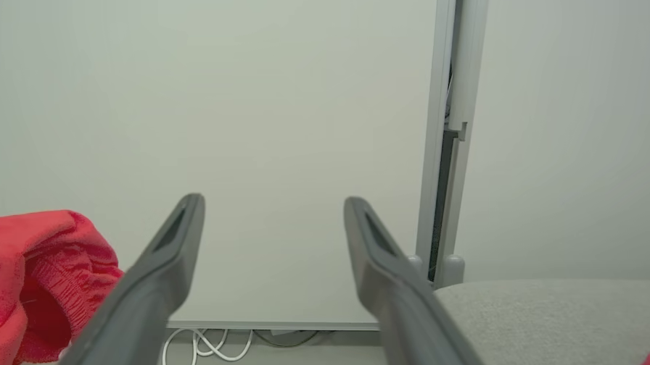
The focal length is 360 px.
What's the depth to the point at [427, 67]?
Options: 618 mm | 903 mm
618 mm
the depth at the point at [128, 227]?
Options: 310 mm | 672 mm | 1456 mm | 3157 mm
672 mm
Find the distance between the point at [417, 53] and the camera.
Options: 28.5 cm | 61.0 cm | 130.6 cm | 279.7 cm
61.0 cm
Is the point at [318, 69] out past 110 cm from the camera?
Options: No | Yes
No
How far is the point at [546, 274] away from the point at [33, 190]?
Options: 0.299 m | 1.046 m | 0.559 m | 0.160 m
1.046 m
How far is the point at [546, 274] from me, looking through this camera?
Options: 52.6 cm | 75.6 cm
75.6 cm
